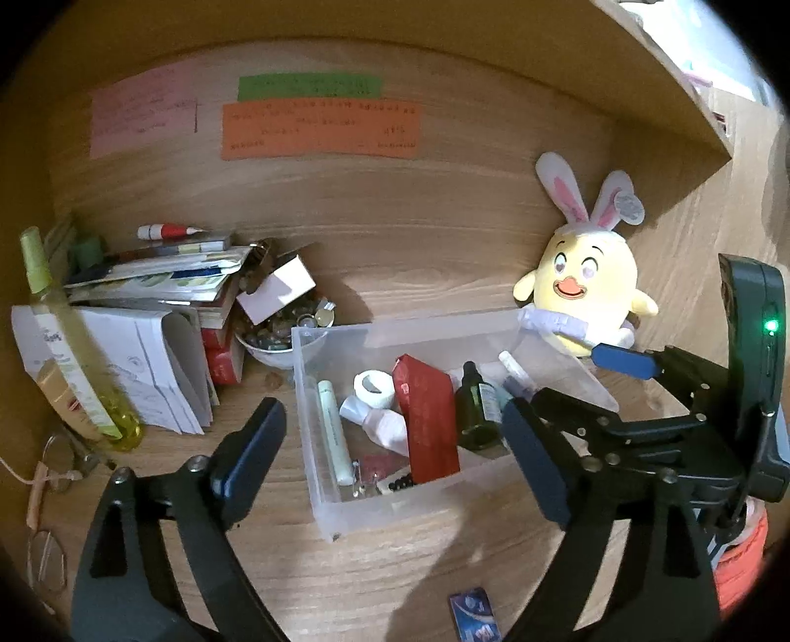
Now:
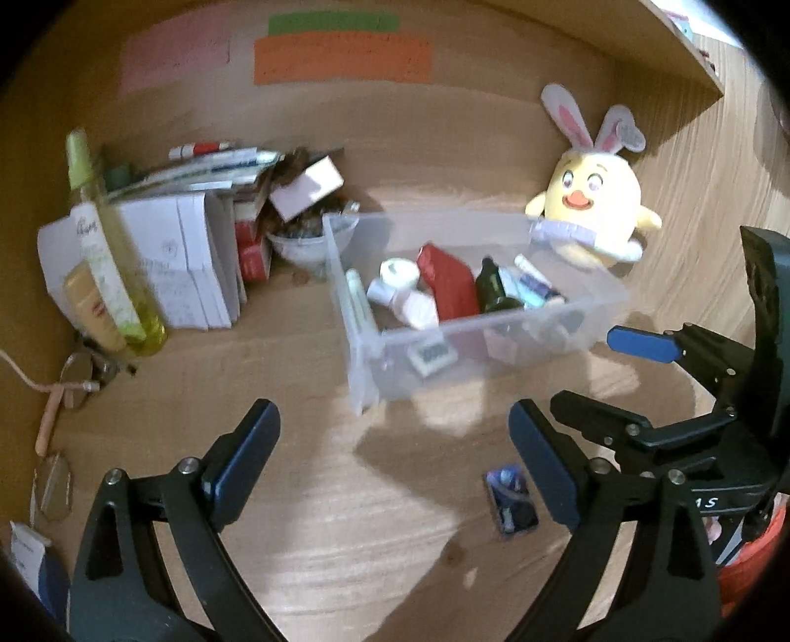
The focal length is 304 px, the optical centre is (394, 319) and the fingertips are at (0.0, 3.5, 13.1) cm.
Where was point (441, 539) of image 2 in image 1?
out of view
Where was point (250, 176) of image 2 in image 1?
[210, 288]
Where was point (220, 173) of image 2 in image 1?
[182, 278]
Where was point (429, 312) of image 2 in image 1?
[403, 436]
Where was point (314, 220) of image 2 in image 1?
[284, 325]
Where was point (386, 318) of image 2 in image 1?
[359, 437]
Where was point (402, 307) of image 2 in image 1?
[375, 428]
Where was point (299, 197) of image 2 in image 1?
[268, 301]
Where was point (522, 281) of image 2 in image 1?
[505, 387]
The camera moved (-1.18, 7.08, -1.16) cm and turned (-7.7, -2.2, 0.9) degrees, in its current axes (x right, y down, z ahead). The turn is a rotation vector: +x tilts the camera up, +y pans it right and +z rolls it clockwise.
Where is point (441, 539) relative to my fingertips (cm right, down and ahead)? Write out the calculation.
Match in image 1: out of view, so can't triangulate
Depth by eye: about 14.7 cm
Right of the camera: about 2.8 cm
Down from the camera: about 13.3 cm
From the fingertips = (right, down, depth) - fingertips = (2.8, 13.3, 14.7) - (0.0, 3.5, 13.1) = (2.8, 9.8, 1.6) cm
Is that point where the fingertips would close? no
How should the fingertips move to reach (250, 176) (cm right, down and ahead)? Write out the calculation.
Match in image 1: (210, 288)
Lens distortion: too large to triangulate
Depth by eye: about 20.3 cm
Right of the camera: about -11.5 cm
Down from the camera: about -11.3 cm
From the fingertips = (right, down, depth) - fingertips = (-11.5, -11.3, 20.3) - (0.0, 3.5, 13.1) = (-11.5, -14.8, 7.2) cm
Is that point where the fingertips would close? no
